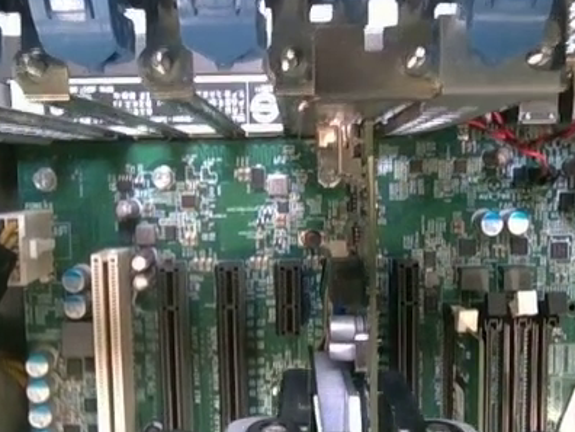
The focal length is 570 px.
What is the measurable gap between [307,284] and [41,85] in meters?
0.130

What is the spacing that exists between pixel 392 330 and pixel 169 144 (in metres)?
0.103

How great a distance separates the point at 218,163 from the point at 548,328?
0.429ft

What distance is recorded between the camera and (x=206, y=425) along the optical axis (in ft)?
0.684

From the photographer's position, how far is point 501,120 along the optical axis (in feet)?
0.621

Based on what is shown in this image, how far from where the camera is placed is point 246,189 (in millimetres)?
203

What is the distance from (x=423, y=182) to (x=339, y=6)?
12.2 cm

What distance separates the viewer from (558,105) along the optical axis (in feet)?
0.617

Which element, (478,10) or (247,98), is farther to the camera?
(247,98)

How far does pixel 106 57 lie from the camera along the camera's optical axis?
0.084 meters

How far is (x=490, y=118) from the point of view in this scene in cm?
18.5

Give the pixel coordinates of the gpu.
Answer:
(347, 336)

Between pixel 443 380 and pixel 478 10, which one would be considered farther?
pixel 443 380

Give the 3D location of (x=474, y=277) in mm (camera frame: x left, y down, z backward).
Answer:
(-66, 22, -202)

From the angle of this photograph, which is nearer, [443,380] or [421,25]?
[421,25]

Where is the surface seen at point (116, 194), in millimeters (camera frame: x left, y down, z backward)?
(60, -8, -203)

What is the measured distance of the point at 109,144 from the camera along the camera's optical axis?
202 millimetres

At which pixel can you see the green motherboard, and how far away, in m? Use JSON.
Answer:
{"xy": [214, 205], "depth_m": 0.204}

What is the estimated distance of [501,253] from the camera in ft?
0.667
